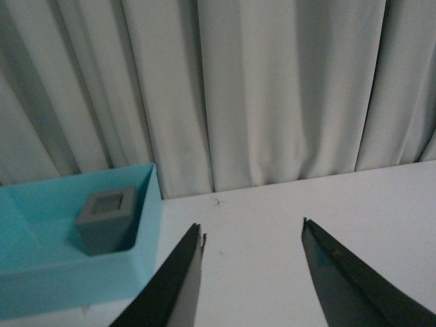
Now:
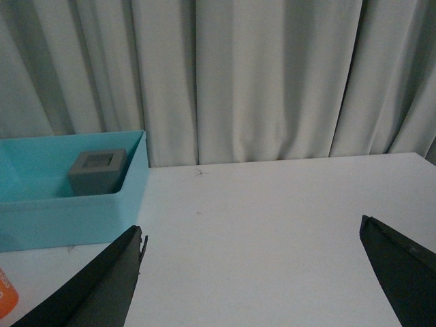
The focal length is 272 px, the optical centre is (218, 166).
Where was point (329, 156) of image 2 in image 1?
[355, 170]
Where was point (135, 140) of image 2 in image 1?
[146, 175]
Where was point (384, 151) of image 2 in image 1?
[415, 159]
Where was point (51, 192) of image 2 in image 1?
[61, 238]
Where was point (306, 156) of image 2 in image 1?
[329, 172]
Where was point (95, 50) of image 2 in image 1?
[93, 86]
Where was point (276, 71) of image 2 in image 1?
[291, 87]
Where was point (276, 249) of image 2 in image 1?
[314, 294]
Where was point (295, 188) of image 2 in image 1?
[323, 213]
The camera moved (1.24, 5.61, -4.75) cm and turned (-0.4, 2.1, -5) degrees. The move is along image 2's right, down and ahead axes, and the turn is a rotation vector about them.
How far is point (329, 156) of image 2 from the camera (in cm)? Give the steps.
Same point in image 1: (355, 170)
Lens distortion: small
With the camera's turn undone = (355, 170) rotated by (0.4, -2.1, 5) degrees = (342, 179)
Disparity in y = 179 − 156 = 23 px
Pixels from centre = 179 − 166 = 13 px
Depth = (focal length × move down − pixels from centre × move ahead) / disparity = (272 × 5.61 − 13 × (-4.75)) / 23 = (1525.92 − (-61.75)) / 23 = 1587.67 / 23 = 69.0 cm
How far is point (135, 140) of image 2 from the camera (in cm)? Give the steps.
Same point in image 1: (146, 175)
Lens distortion: small
With the camera's turn undone = (146, 175) rotated by (0.4, -2.1, 5) degrees = (135, 166)
Disparity in y = 166 − 140 = 26 px
Pixels from centre = 166 − 166 = 0 px
Depth = (focal length × move down − pixels from centre × move ahead) / disparity = (272 × 5.61 − 0 × (-4.75)) / 26 = (1525.92 − 0) / 26 = 1525.92 / 26 = 58.7 cm
